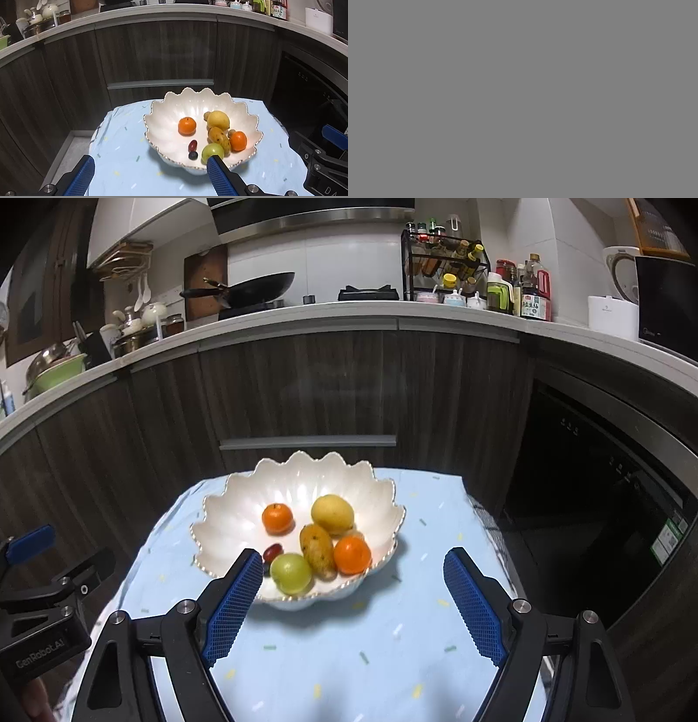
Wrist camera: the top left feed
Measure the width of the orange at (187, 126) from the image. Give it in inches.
The real-world width of the orange at (187, 126) is close to 1.9 inches.
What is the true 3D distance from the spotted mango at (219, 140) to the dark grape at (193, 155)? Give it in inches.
The dark grape at (193, 155) lies at a distance from the spotted mango at (219, 140) of about 2.6 inches.
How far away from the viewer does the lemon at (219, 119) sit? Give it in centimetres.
Measured from the camera, the lemon at (219, 119) is 35.6 centimetres away.
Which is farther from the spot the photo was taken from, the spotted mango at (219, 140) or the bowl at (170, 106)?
Depth comparison of the spotted mango at (219, 140) and the bowl at (170, 106): the farther is the bowl.
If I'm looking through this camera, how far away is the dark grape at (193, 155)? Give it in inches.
From where the picture was taken, the dark grape at (193, 155) is about 12.7 inches away.
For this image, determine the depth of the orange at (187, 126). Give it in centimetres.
In camera coordinates, the orange at (187, 126) has a depth of 37.6 centimetres.
